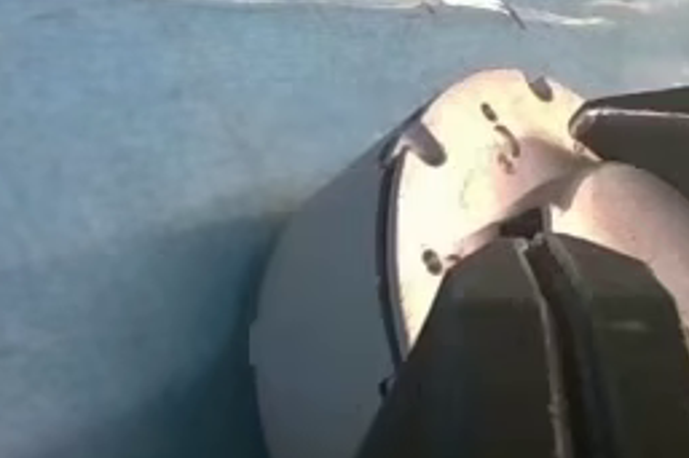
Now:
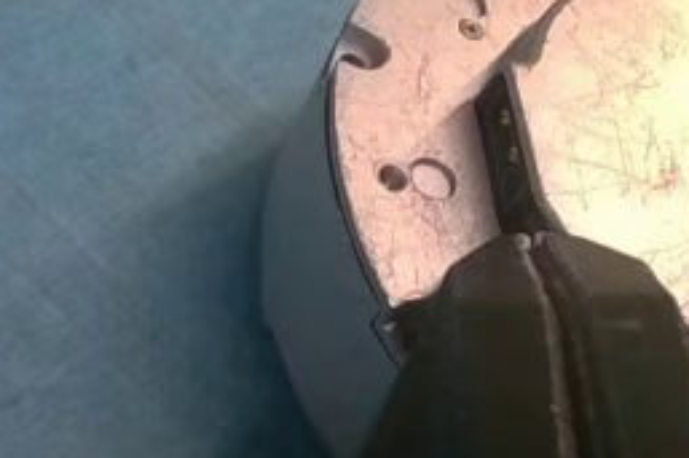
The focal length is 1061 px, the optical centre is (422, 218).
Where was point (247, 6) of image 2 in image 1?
[280, 84]
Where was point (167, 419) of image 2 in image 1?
[134, 417]
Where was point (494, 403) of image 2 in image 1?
on the gripper
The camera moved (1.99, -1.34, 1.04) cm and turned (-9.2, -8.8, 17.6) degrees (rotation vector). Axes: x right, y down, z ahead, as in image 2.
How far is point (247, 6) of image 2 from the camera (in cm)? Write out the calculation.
Same point in image 1: (280, 84)
Lens distortion: small
Corrected for the turn = (280, 84) rotated by (9.2, 8.8, -17.6) degrees = (379, -63)
Disparity in x = 379 − 247 = 132 px
Pixels from centre = 379 − 422 = -43 px
Depth = (focal length × move right − pixels from centre × move ahead) ÷ disparity = (1061 × 1.99 − (-43) × 1.04) ÷ 132 = (2111.39 − (-44.72)) ÷ 132 = 2156.11 ÷ 132 = 16.3 cm
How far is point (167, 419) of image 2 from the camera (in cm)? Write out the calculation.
Same point in image 1: (134, 417)
Lens distortion: small
Corrected for the turn = (134, 417) rotated by (9.2, 8.8, -17.6) degrees = (350, 293)
Disparity in x = 350 − 167 = 183 px
Pixels from centre = 350 − 422 = -72 px
Depth = (focal length × move right − pixels from centre × move ahead) ÷ disparity = (1061 × 1.99 − (-72) × 1.04) ÷ 183 = (2111.39 − (-74.88)) ÷ 183 = 2186.27 ÷ 183 = 11.9 cm
